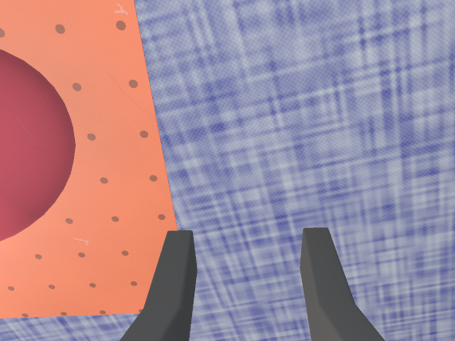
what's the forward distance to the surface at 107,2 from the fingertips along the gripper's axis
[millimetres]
Around 47 millimetres to go.

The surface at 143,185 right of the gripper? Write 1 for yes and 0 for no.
0

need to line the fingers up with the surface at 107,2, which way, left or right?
Left, no doubt.

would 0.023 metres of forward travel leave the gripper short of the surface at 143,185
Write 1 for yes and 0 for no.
1

